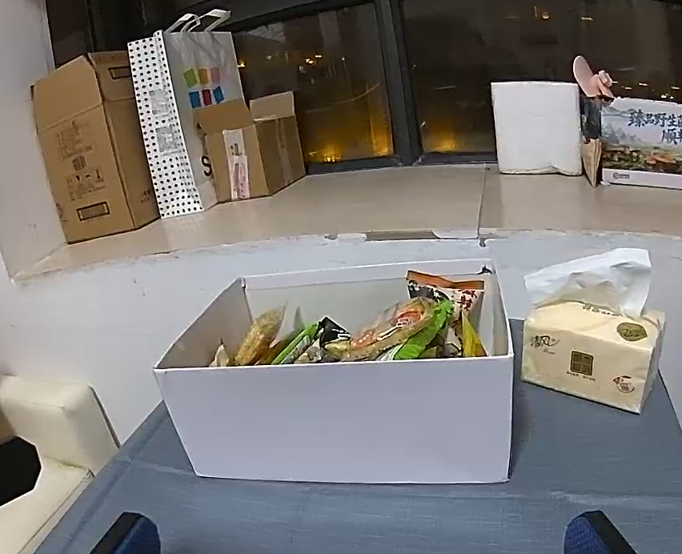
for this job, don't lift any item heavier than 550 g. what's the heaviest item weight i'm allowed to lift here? you can lift items up to 550 g.
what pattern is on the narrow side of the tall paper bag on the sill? black dots on white
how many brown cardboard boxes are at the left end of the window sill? two
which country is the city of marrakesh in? morocco
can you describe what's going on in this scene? an open white box full of packaged snacks sits on a blue-grey surface, with a pack of tissues to its right. behind it is a window sill holding cardboard boxes, a paper bag and a few other things, and it looks dark outside.
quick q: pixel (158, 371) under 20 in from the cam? Yes
